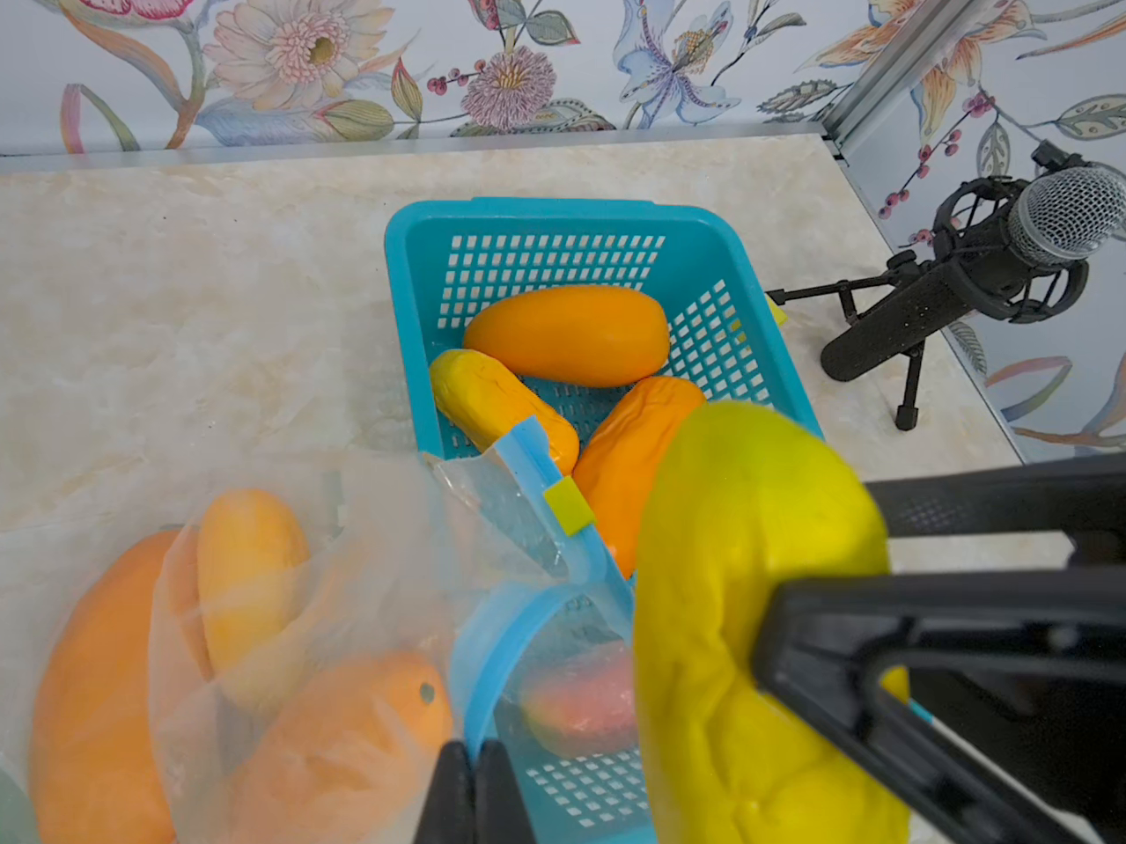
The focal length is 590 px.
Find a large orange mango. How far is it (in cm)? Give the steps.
Position in the image: (585, 333)
Edge pixels: (469, 326), (669, 341)
Span in the image = √((669 - 469)² + (341 - 326)²) = 201 px
True span ≈ 14.4 cm
Depth = focal length · true span / span in the image = 590 · 14.4 / 201 = 42.3 cm
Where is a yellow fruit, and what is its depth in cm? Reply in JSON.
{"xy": [779, 827], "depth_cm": 9.3}
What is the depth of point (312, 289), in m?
0.45
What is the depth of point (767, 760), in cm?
9.3
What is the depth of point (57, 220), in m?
0.41
